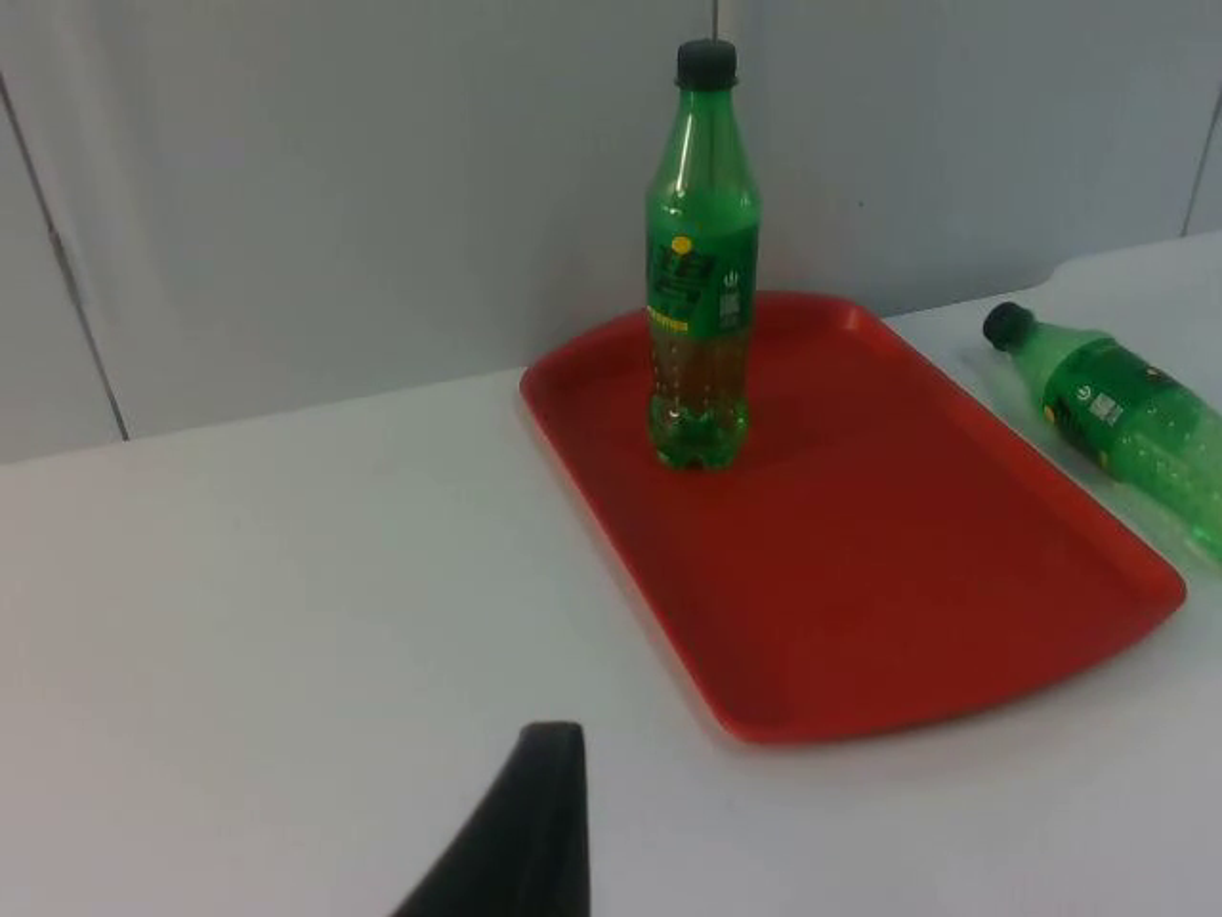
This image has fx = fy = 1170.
the bottle at (701, 209) aperture needed:
5.5 cm.
the bottle at (701, 209) longest dimension:
23.5 cm.
the bottle at (701, 209) depth:
58.1 cm.
